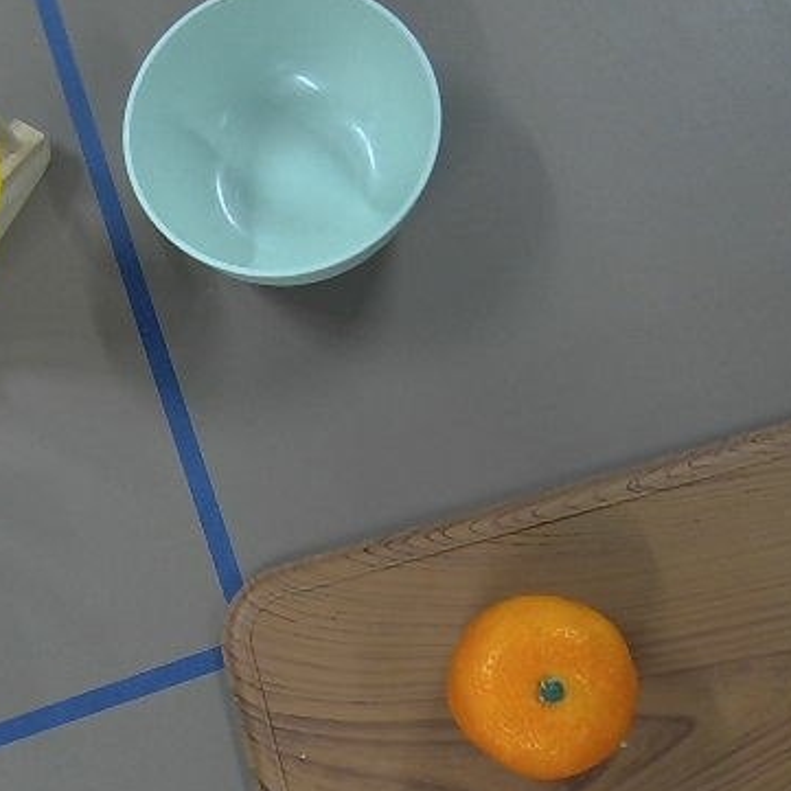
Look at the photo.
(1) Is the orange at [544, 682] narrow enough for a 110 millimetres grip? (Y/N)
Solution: Y
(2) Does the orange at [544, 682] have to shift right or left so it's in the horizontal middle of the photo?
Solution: left
